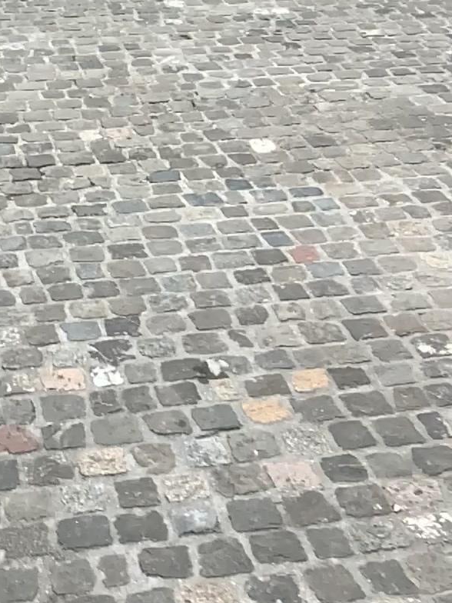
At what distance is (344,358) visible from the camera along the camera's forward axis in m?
2.85

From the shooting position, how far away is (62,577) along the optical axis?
2150mm

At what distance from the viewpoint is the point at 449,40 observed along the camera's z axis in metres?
5.06

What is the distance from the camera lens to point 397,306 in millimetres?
3084

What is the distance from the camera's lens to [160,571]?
7.16 feet

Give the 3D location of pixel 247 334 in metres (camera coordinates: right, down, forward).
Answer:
(0.05, 0.08, 2.92)

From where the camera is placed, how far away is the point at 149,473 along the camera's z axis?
2428 mm

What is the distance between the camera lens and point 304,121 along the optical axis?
13.8 ft

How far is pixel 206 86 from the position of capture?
4488mm

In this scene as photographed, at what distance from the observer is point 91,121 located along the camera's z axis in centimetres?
415
